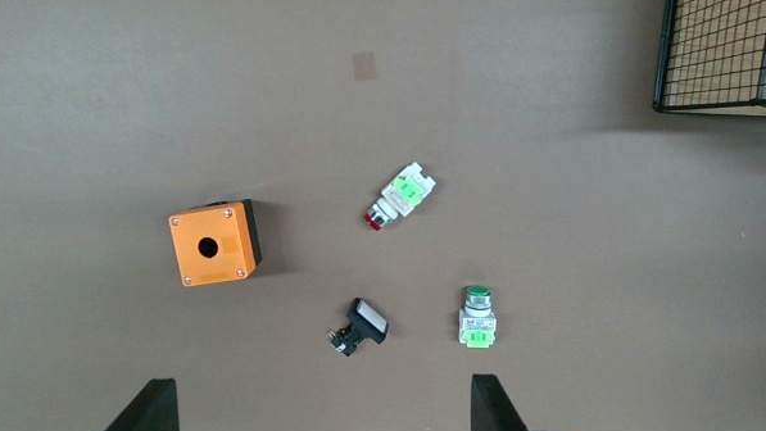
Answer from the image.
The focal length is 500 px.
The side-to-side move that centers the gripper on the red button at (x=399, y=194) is 5.3 cm right.
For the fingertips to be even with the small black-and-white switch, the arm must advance 38.0 cm.
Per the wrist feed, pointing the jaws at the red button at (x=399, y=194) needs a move up.
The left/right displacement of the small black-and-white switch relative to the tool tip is 1.4 cm right.
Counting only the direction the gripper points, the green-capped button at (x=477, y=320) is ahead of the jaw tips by 37.7 cm.
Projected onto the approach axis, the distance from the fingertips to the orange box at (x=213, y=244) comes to 36.3 cm.
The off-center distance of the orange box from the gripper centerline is 14.5 cm left.
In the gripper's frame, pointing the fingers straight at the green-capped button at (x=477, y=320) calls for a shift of 14.1 cm right and 10.5 cm down.
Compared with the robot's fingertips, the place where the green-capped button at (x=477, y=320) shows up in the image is higher.
